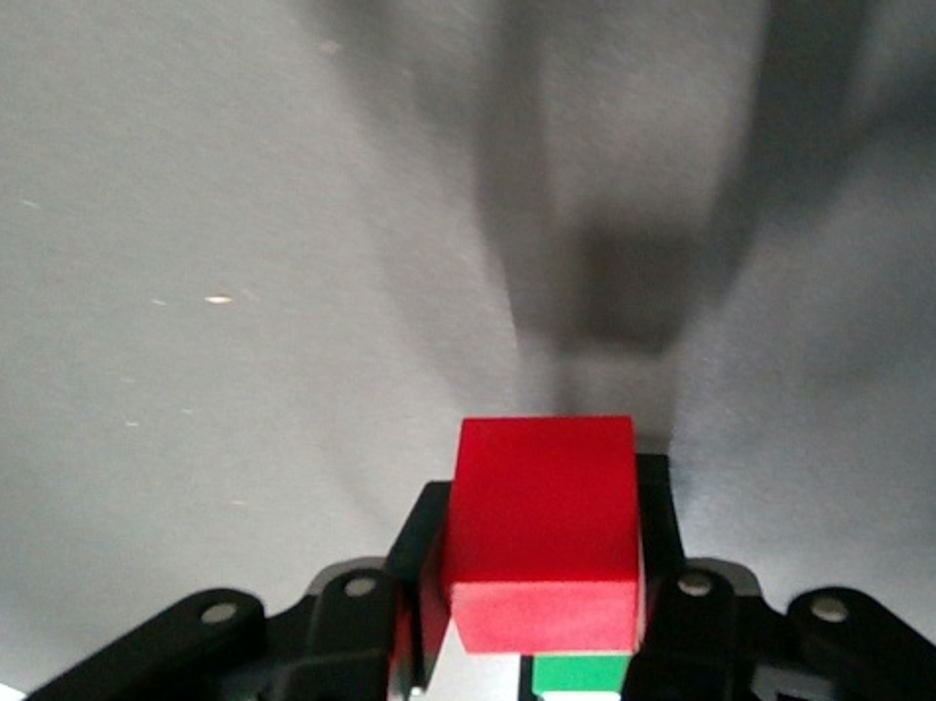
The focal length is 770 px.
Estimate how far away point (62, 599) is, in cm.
31.9
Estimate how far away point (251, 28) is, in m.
0.119
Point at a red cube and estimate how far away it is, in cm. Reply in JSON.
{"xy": [542, 542], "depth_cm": 12.7}
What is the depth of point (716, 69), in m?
0.123
